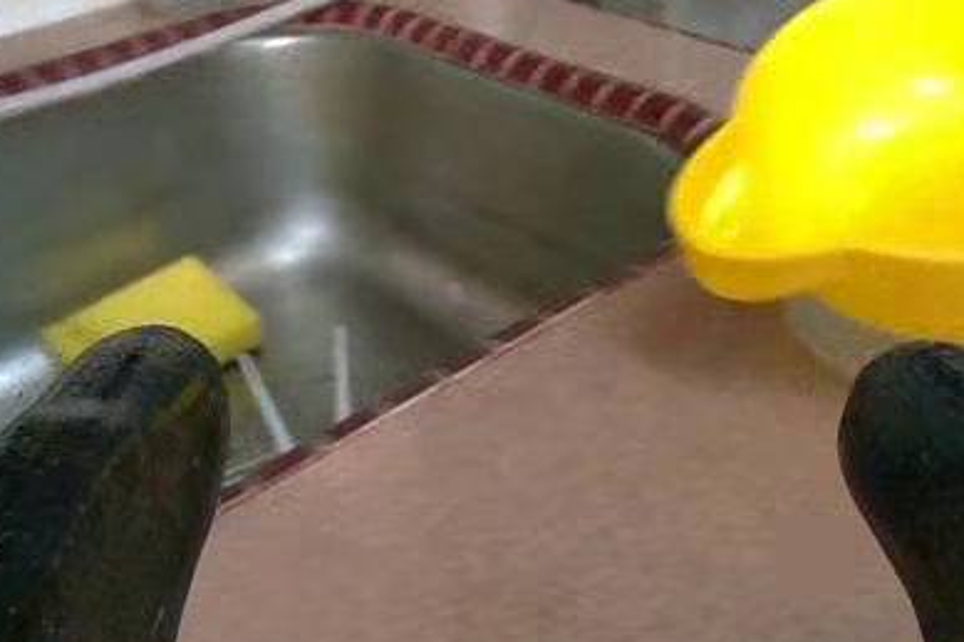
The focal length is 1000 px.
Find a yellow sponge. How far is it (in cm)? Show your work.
Position in the image: (187, 298)
Edges: (83, 309), (254, 311)
Span in pixels = sqrt((254 - 83)^2 + (311 - 309)^2) = 171 px
True span ≈ 9.2 cm
Depth = focal length * true span / span in pixels = 1000 * 9.2 / 171 = 53.8 cm
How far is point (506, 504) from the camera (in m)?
0.23
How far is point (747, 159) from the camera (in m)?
0.26
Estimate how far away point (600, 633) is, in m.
0.20
